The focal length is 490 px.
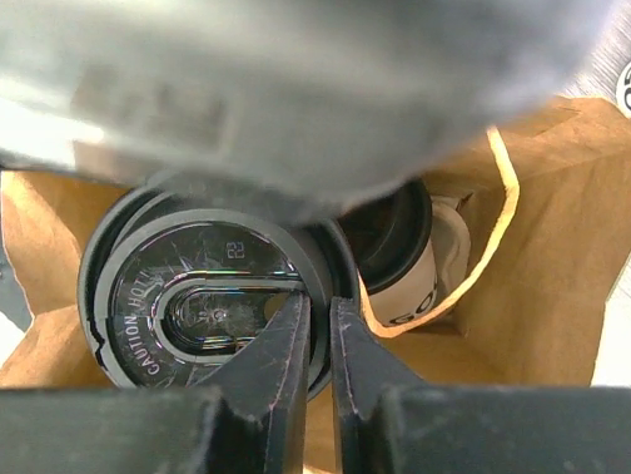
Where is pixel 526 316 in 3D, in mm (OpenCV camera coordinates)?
(107, 40, 245)

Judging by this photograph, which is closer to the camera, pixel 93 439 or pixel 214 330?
pixel 93 439

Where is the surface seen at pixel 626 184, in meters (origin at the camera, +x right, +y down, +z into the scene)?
(0.116, -0.019, 0.179)

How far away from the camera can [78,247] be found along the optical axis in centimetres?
16.3

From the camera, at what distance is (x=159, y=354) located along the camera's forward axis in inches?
5.80

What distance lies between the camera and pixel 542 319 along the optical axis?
0.230 metres

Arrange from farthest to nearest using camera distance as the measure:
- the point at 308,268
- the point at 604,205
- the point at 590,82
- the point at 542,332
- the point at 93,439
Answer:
1. the point at 590,82
2. the point at 542,332
3. the point at 604,205
4. the point at 308,268
5. the point at 93,439

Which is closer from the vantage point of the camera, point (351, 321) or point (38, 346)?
point (351, 321)

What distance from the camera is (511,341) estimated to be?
25.6 cm

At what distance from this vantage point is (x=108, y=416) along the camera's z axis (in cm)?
3.2

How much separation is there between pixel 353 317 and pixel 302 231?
1.53 inches

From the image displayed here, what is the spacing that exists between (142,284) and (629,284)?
415 millimetres

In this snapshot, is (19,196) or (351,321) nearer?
(351,321)

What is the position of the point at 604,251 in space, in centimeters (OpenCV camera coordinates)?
(11.3, 0.6, 18.9)

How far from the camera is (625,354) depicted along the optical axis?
1.371 feet

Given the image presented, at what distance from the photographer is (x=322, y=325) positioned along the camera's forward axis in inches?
5.51

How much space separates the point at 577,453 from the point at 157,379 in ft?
0.452

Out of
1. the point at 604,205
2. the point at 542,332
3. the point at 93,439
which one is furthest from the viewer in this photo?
the point at 542,332

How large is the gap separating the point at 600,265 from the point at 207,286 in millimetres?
151

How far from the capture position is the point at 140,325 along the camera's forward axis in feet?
0.479

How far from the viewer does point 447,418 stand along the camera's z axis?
3.2cm

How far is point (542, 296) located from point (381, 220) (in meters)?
0.086

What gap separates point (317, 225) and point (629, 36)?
37.9 centimetres
